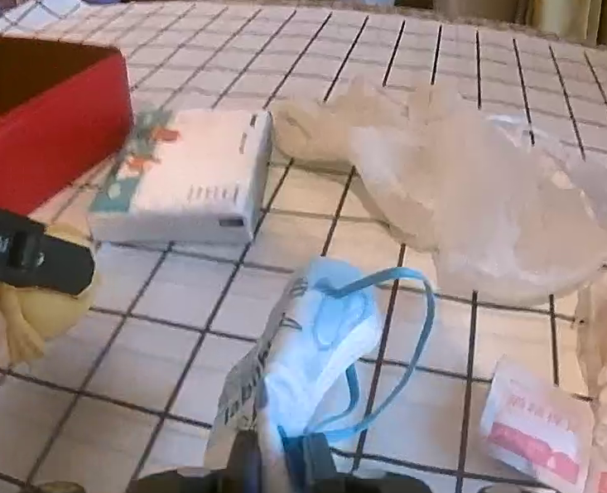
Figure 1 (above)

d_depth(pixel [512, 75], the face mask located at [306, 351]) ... 14 inches
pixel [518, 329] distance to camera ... 10 inches
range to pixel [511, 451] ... 8 inches
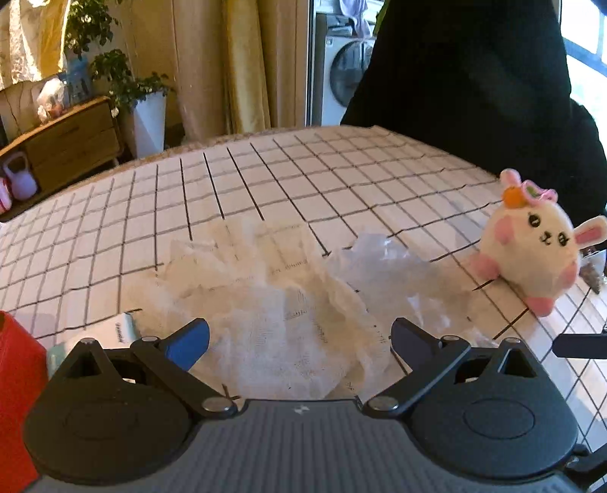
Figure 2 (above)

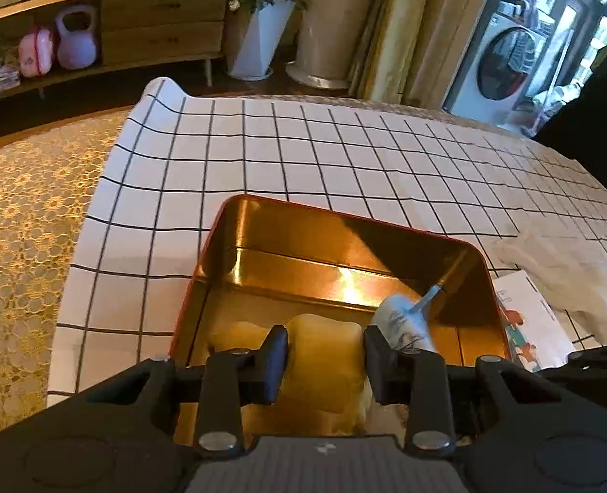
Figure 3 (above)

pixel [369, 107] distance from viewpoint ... 20 inches
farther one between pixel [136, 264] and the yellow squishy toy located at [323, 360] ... pixel [136, 264]
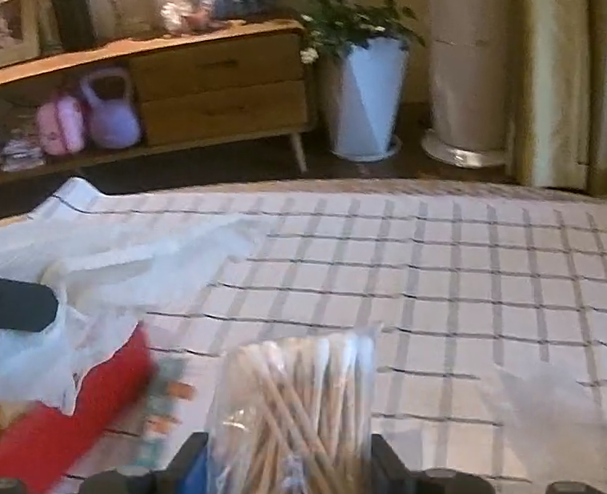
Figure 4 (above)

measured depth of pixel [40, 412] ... 14 inches
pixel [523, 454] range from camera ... 14 inches
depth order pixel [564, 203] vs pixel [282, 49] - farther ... pixel [282, 49]
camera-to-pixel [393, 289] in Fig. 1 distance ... 11 inches
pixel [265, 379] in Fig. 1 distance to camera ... 5 inches
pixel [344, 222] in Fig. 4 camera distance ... 25 inches
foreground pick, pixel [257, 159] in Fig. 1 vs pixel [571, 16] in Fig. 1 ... pixel [257, 159] in Fig. 1
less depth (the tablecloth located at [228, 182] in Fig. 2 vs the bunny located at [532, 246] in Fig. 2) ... the bunny
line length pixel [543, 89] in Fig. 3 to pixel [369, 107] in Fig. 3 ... 89 inches
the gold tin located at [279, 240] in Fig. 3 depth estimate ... 10 inches
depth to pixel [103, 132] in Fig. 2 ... 43 inches
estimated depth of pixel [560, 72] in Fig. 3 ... 75 inches
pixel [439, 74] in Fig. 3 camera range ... 57 inches
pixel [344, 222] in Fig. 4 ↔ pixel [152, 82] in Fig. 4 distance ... 50 inches
